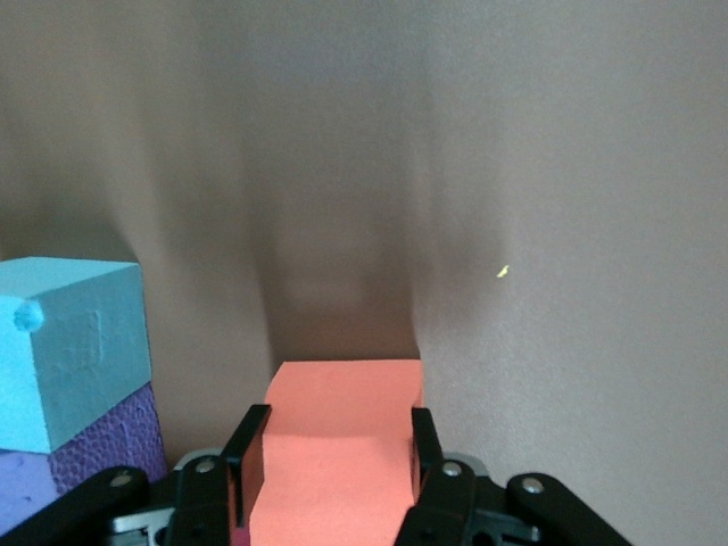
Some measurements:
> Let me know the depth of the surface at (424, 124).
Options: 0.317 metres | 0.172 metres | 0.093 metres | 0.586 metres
0.172 metres
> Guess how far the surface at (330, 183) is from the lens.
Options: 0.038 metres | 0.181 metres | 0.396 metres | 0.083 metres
0.181 metres
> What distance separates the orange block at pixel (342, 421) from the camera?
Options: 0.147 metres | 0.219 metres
0.147 metres
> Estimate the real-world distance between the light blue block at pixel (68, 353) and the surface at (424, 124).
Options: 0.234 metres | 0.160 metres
0.160 metres
